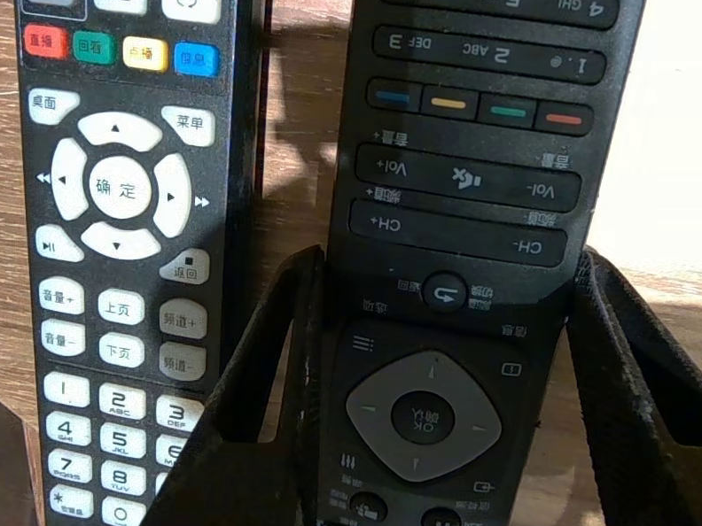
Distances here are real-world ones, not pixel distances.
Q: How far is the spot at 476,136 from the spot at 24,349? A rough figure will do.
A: Roughly 0.14 m.
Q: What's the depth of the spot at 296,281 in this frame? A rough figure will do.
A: 0.10 m or so.
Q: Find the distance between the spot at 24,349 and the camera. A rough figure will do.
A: Roughly 0.17 m.
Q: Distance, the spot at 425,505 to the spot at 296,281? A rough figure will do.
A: Somewhere around 0.05 m.
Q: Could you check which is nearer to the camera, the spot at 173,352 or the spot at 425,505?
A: The spot at 425,505 is closest.
